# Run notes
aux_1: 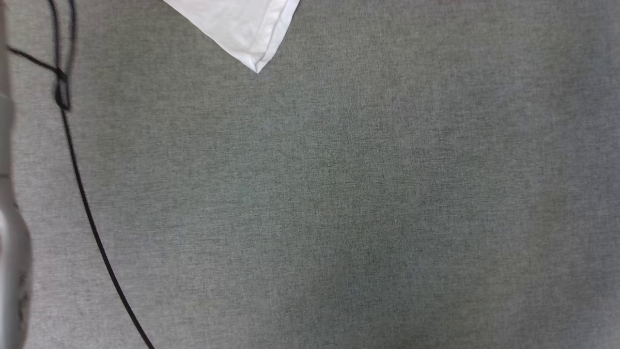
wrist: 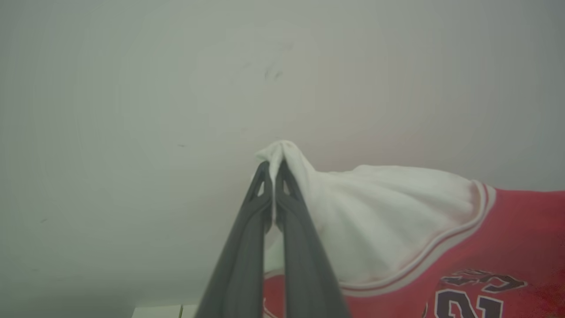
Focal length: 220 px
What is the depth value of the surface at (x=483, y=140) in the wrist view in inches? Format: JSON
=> {"estimate_in": 12.0}
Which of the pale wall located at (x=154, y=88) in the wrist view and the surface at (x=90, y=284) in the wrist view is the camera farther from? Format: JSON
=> {"estimate": "surface at (x=90, y=284) in the wrist view"}
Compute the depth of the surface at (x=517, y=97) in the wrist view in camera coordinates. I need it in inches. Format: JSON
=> {"estimate_in": 11.0}
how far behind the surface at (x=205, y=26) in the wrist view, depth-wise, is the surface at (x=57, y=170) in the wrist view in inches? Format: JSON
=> {"estimate_in": 1.6}
